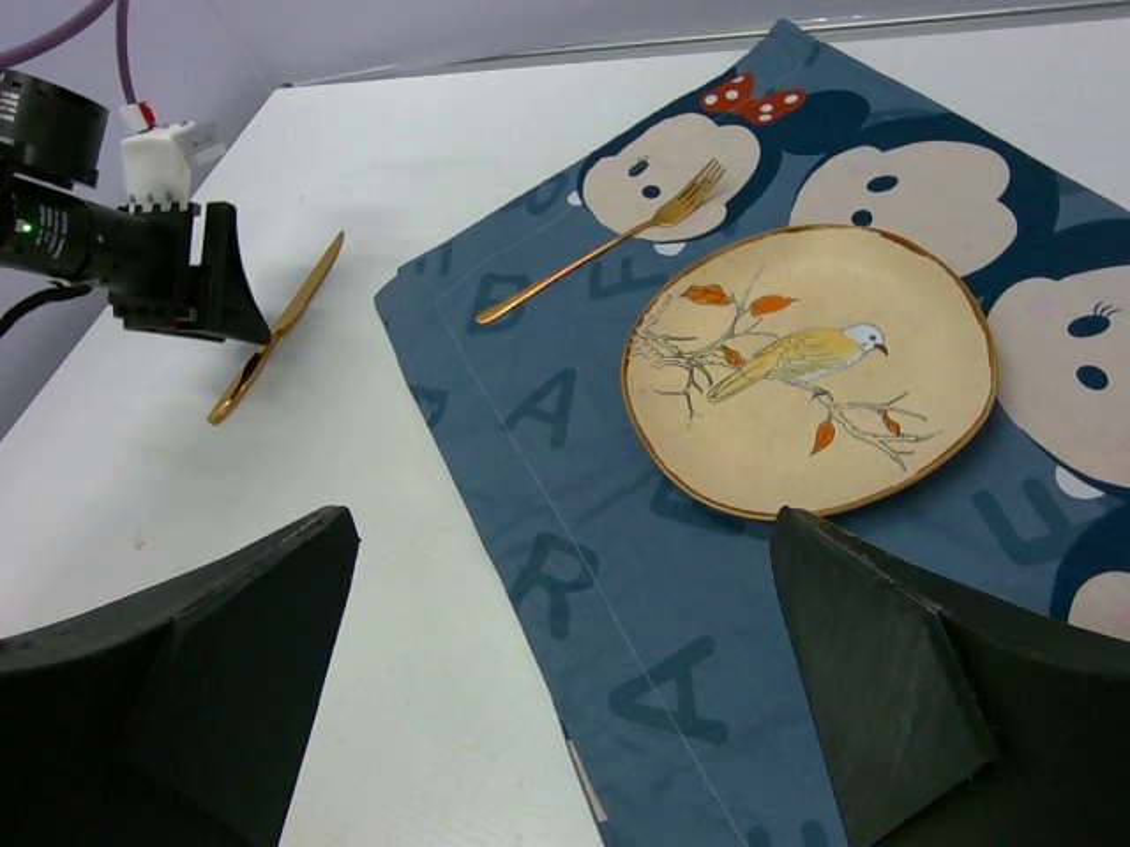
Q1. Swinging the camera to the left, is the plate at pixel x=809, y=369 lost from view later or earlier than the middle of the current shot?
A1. Earlier.

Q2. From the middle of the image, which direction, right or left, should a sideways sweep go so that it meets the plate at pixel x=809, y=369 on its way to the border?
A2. Right.

